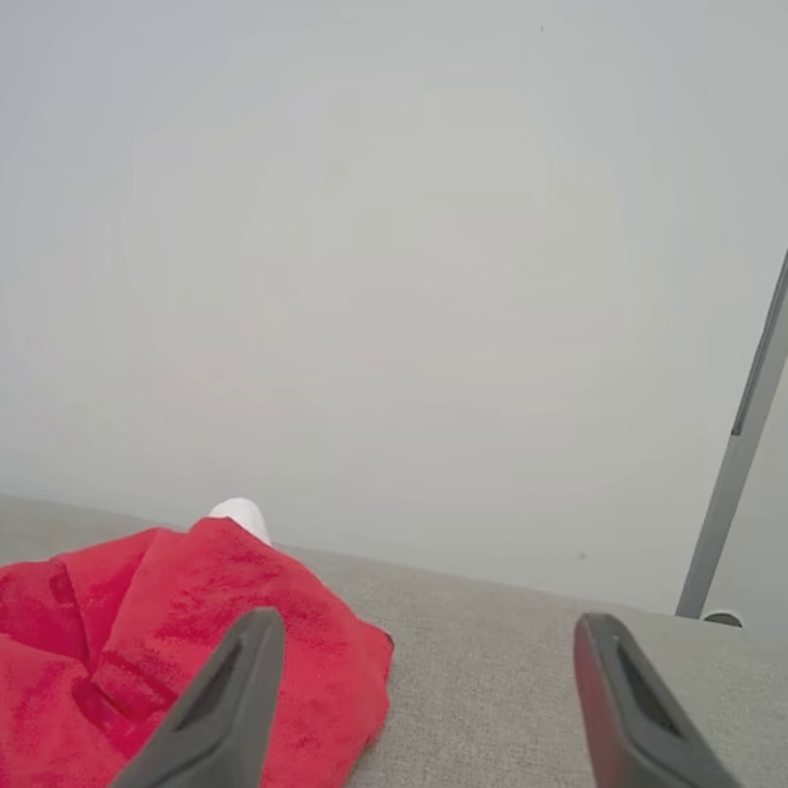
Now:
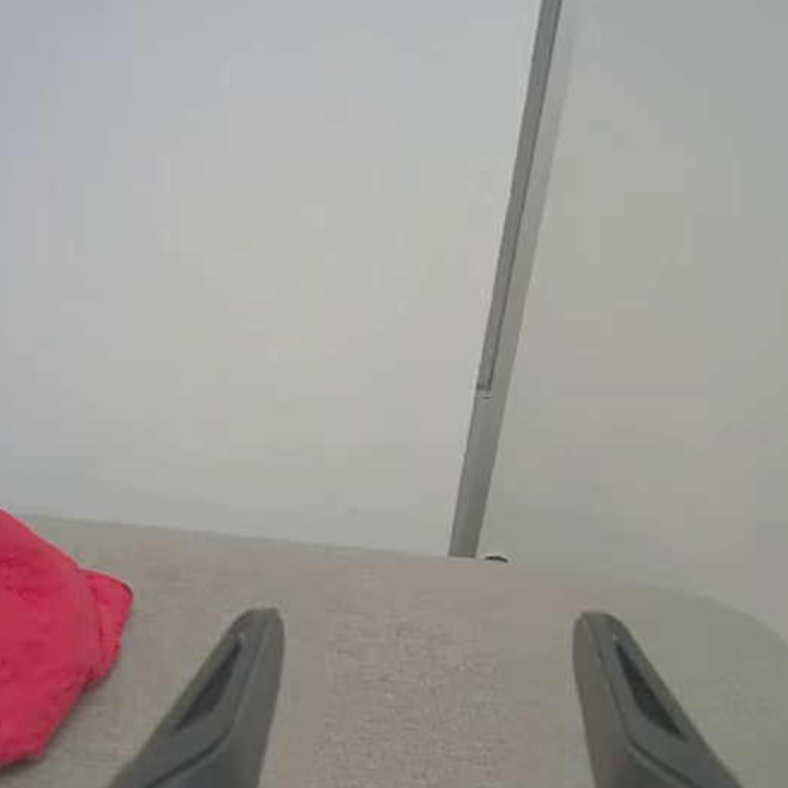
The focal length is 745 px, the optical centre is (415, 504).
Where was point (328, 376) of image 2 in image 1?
[568, 413]
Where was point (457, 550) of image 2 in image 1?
[684, 608]
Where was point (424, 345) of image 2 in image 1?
[676, 384]
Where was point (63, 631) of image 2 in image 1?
[348, 692]
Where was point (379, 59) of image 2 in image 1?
[656, 80]
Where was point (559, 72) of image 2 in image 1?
out of view
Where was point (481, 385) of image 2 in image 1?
[735, 430]
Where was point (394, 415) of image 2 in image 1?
[635, 457]
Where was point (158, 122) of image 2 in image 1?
[420, 153]
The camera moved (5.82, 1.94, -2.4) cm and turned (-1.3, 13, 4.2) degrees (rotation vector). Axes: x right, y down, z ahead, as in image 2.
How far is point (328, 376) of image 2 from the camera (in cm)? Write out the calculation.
In image 1: (568, 413)
Lens distortion: small
Corrected for the turn = (568, 413) rotated by (1.3, -13, -4.2) degrees = (390, 393)
Parallax in x = 390 − 328 = 62 px
Pixels from centre = 390 − 415 = -25 px
Depth = (focal length × move right − pixels from centre × move ahead) / parallax = (745 × 5.82 − (-25) × (-2.4)) / 62 = (4335.9 − 60) / 62 = 4275.9 / 62 = 69.0 cm
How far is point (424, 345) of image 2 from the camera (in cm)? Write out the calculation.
In image 1: (676, 384)
Lens distortion: small
Corrected for the turn = (676, 384) rotated by (1.3, -13, -4.2) degrees = (489, 361)
Parallax in x = 489 − 424 = 65 px
Pixels from centre = 489 − 415 = 74 px
Depth = (focal length × move right − pixels from centre × move ahead) / parallax = (745 × 5.82 − 74 × (-2.4)) / 65 = (4335.9 − (-177.6)) / 65 = 4513.5 / 65 = 69.4 cm
